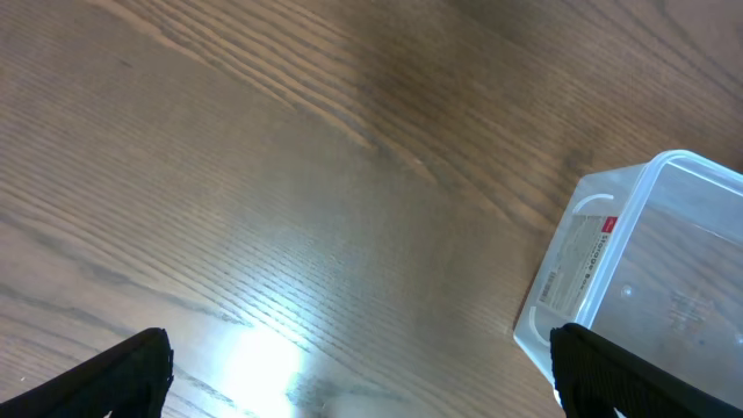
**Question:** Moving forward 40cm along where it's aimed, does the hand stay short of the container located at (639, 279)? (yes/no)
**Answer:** No

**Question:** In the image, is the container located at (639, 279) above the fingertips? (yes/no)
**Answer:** Yes.

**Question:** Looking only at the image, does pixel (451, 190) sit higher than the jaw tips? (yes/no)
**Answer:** Yes.

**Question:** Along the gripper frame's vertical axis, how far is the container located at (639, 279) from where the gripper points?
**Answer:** Go 13.6cm down.

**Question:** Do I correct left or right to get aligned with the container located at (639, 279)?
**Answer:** Right, I think.

